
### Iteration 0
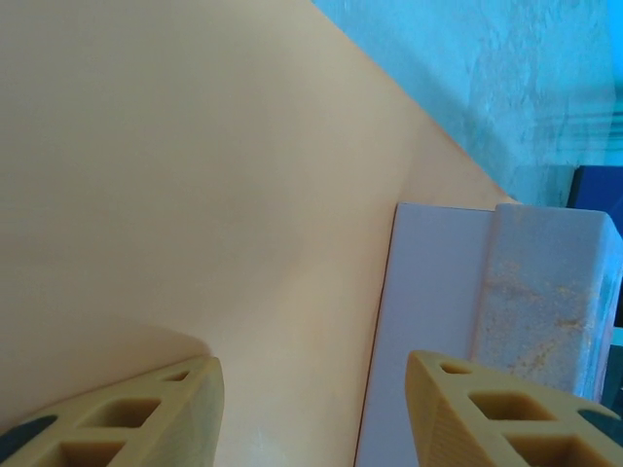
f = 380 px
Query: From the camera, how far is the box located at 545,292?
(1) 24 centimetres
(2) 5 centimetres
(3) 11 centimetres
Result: (3)
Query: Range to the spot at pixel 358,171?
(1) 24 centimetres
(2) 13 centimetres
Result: (2)

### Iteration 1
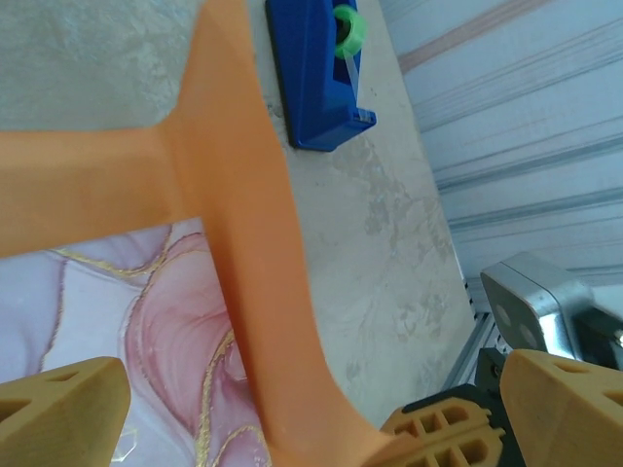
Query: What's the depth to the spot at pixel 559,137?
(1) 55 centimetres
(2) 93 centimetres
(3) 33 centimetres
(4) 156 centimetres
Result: (1)
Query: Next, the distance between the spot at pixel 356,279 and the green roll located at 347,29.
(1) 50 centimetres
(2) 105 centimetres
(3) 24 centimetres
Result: (3)
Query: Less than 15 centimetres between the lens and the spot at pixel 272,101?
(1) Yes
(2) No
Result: (2)
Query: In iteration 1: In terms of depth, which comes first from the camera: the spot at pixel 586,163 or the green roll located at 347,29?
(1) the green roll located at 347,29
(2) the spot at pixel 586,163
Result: (1)
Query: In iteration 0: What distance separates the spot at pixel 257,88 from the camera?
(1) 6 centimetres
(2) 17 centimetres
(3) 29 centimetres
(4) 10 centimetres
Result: (4)
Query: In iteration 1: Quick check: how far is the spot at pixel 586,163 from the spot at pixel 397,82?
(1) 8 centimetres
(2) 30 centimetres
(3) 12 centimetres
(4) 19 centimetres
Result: (2)
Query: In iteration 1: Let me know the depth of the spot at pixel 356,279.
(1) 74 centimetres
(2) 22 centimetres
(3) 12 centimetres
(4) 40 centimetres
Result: (4)
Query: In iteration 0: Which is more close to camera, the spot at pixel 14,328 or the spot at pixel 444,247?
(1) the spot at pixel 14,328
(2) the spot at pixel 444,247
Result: (1)
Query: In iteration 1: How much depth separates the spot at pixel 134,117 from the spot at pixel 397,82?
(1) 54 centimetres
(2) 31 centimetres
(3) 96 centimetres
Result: (2)
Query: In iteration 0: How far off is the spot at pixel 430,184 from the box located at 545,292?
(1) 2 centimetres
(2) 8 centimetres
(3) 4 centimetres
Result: (2)
